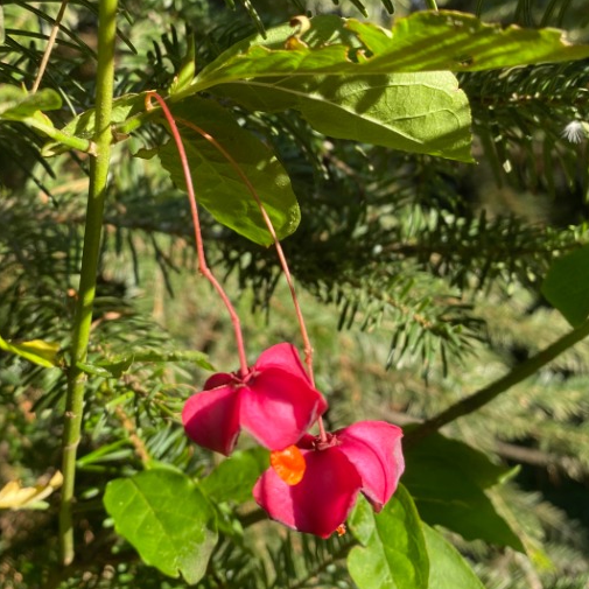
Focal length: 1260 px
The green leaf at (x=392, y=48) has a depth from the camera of 169 millimetres.
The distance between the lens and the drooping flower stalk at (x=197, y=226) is 177 millimetres.
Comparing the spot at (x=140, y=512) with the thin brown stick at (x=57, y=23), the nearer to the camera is the thin brown stick at (x=57, y=23).
